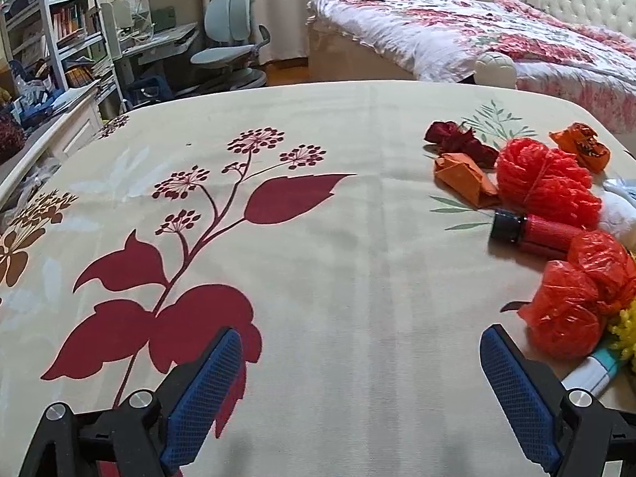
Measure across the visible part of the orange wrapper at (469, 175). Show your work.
True span ≈ 2.4 cm
Opposite edges: (458, 193), (477, 165)
Span in pixels = √((477 − 458)² + (193 − 165)²) = 34 px
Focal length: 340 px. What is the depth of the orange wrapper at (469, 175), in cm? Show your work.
Depth = focal length × true span / span in pixels = 340 × 2.4 / 34 = 24.0 cm
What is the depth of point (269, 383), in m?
0.14
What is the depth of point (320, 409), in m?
0.13
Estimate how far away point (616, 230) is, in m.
0.17
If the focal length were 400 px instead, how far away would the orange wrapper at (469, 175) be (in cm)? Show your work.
Depth = focal length × true span / span in pixels = 400 × 2.4 / 34 = 28.2 cm
